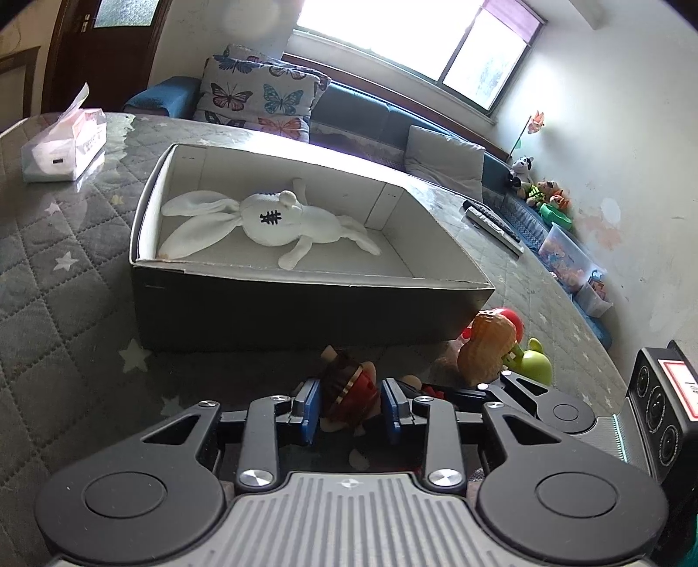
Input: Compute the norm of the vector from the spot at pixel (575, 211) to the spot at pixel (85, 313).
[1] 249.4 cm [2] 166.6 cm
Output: 1
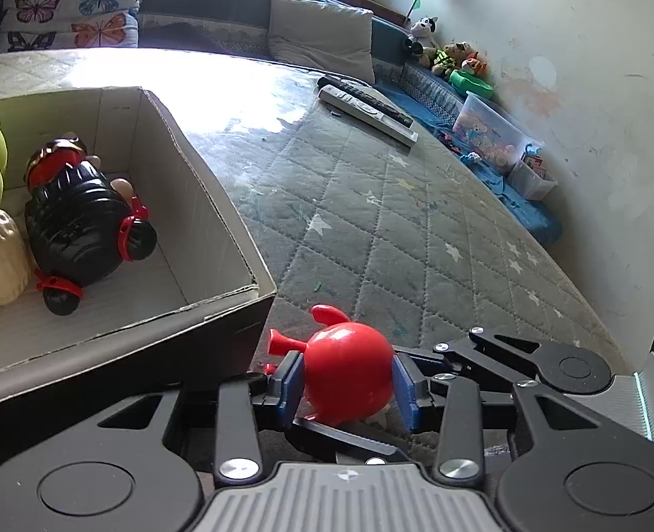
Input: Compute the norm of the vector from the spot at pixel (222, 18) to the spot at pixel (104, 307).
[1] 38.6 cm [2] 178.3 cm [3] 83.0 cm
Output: 2
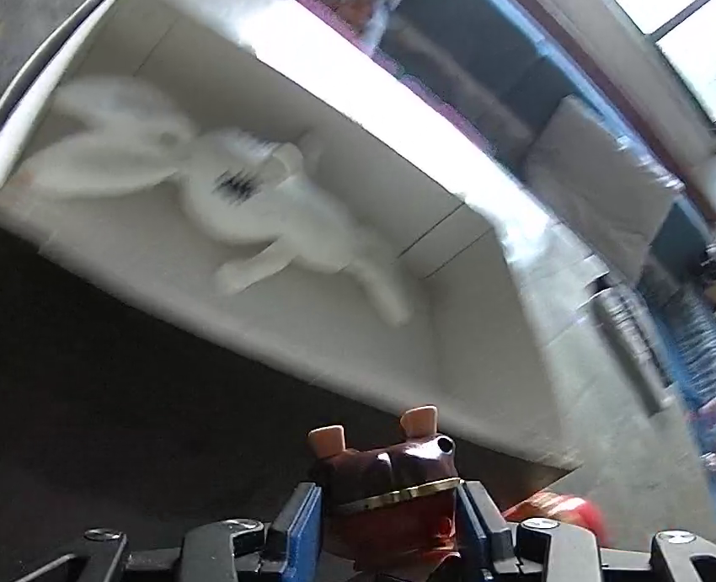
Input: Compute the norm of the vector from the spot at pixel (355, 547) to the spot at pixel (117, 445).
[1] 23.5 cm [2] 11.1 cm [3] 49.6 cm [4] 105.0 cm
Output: 2
